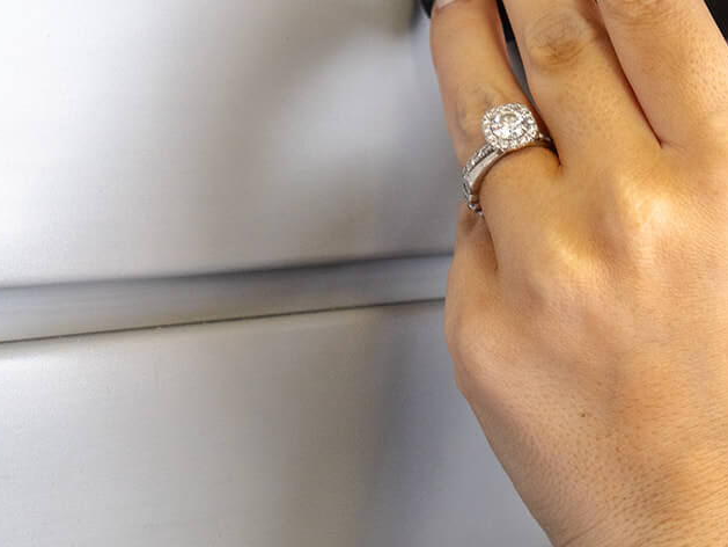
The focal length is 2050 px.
Going straight from the diamond engagement ring seen at (499, 145) to the point at (561, 154) covers 1.3cm.
Taking depth into account, the point at (617, 168) and the point at (398, 422) are 12.5cm apart.
Looking through the camera, the point at (237, 163) is about 45.3cm away.
Of the point at (398, 422) and the diamond engagement ring seen at (499, 145), the camera is closer to the diamond engagement ring seen at (499, 145).
The point at (617, 168) has a depth from the camera of 38.9cm.
Looking through the camera, the point at (561, 154) is about 40.2cm away.
